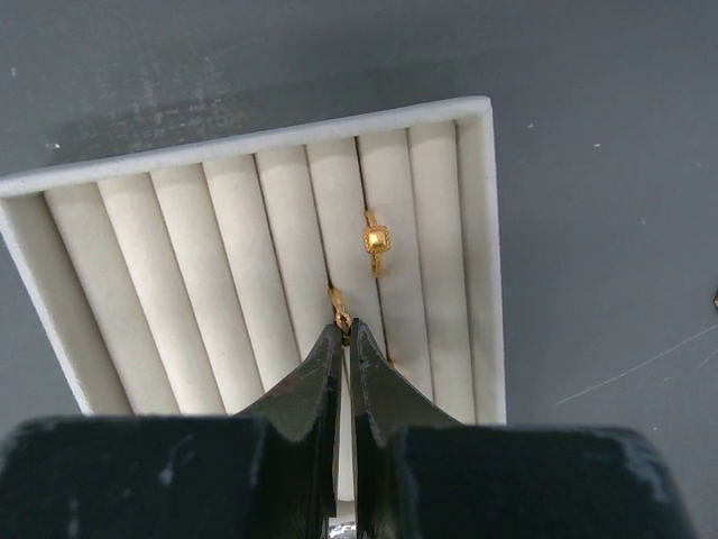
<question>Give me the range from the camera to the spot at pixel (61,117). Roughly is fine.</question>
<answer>0.13 metres</answer>
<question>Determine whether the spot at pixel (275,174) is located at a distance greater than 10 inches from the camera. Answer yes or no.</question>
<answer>no</answer>
